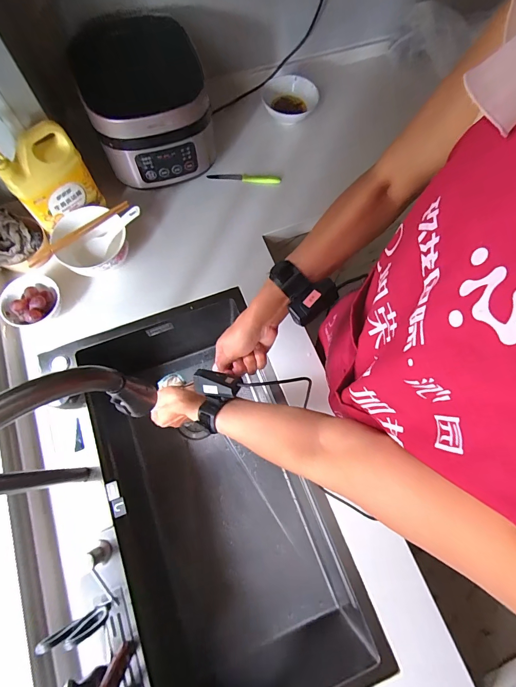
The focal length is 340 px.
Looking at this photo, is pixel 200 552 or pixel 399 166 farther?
pixel 200 552

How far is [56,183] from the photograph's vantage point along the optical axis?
0.660 metres

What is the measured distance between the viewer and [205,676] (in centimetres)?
65.2

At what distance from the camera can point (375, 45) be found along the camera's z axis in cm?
103.2

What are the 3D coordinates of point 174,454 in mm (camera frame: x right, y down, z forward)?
(-230, 309, 941)

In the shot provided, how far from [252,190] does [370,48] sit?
636 mm

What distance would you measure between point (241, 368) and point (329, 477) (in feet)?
0.695

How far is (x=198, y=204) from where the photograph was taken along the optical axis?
848 millimetres

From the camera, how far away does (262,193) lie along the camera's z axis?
88.0 centimetres

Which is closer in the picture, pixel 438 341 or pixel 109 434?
pixel 438 341

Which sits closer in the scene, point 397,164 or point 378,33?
point 397,164

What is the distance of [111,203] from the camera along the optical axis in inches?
32.60

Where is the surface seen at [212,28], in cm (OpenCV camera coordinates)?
(-11.3, -78.5, 84.5)

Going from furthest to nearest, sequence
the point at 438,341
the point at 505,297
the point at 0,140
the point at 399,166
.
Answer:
the point at 0,140
the point at 399,166
the point at 438,341
the point at 505,297

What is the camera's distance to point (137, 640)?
1.865ft

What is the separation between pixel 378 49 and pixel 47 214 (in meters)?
1.080

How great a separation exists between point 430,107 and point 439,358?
0.866 feet

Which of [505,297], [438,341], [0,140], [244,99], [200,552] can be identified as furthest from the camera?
[244,99]

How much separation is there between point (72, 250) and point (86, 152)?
0.900 feet

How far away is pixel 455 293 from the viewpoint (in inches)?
7.92

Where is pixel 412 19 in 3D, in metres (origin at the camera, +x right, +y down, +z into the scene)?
(0.455, -0.952, 0.995)

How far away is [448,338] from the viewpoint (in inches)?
8.01

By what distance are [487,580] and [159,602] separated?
2.549 feet
